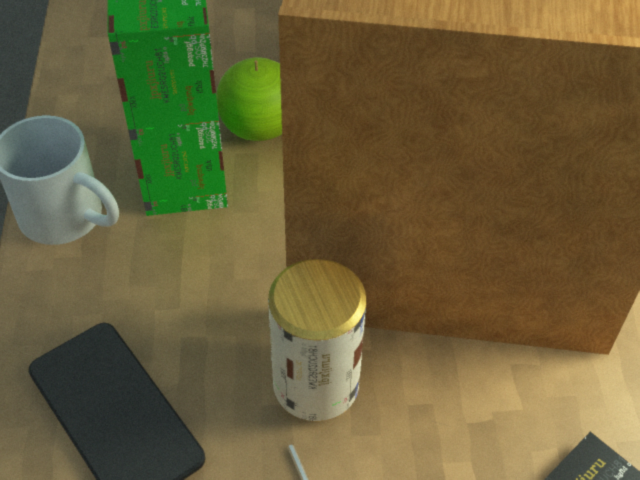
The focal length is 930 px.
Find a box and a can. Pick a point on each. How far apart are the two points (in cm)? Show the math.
Box: at (169, 102), depth ≈ 72.1 cm
Can: at (316, 338), depth ≈ 60.4 cm
Difference across the image ≈ 20.6 cm
Depth difference = 72.1 - 60.4 = 11.7 cm
Total distance = sqrt(difference across the image^2 + depth difference^2) = sqrt(20.6^2 + 11.7^2) = 23.7 cm
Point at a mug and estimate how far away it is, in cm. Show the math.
Location: (58, 194)
Opposite edges: (29, 118), (77, 238)
Size in the image = sqrt((77 - 29)^2 + (238 - 118)^2) = 129 px
Actual size ≈ 10.8 cm
Distance = focal length * actual size / size in the image = 930 * 10.8 / 129 = 77.9 cm
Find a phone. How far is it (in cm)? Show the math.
Location: (115, 410)
Opposite edges: (73, 442), (157, 388)
Size in the image = sqrt((157 - 73)^2 + (442 - 388)^2) = 100 px
Actual size ≈ 7.2 cm
Distance = focal length * actual size / size in the image = 930 * 7.2 / 100 = 67.0 cm
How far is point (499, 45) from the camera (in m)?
0.514
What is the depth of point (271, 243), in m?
0.803
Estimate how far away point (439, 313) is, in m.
0.722
